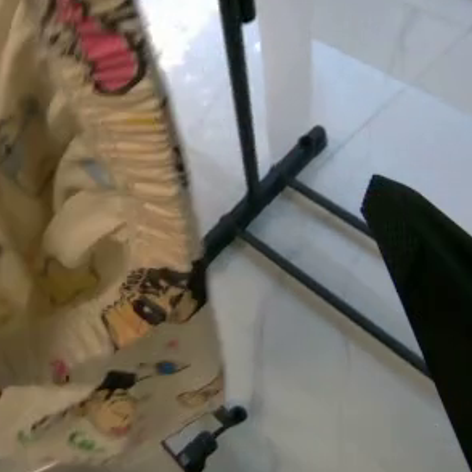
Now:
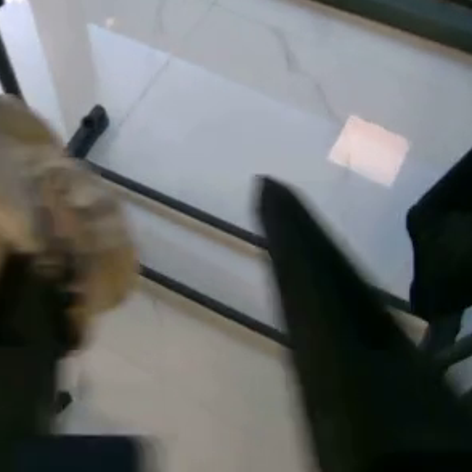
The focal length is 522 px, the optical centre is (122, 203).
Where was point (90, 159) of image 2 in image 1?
[299, 179]
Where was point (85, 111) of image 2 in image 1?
[304, 130]
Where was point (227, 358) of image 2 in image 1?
[421, 425]
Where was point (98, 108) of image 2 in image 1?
[318, 129]
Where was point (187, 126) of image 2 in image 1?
[415, 161]
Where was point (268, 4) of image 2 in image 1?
out of view
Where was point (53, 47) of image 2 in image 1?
[279, 61]
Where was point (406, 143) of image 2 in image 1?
out of view
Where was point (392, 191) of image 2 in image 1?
out of view
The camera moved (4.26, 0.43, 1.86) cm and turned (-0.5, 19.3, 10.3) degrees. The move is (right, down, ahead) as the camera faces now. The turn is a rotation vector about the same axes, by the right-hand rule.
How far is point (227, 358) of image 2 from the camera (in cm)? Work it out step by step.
Same point in image 1: (421, 425)
Lens distortion: too large to triangulate
Depth by eye: about 82.6 cm
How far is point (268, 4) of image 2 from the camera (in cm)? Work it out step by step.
Same point in image 1: out of view, so can't triangulate
Depth by eye: about 116.4 cm
